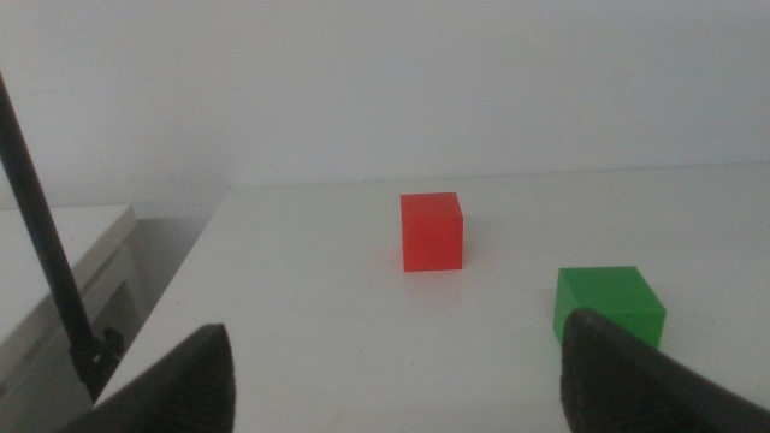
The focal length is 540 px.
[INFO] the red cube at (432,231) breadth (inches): 2.0
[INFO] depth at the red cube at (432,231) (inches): 18.1
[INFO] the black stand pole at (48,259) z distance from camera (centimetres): 41.1
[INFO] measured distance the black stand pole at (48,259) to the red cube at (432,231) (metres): 0.297
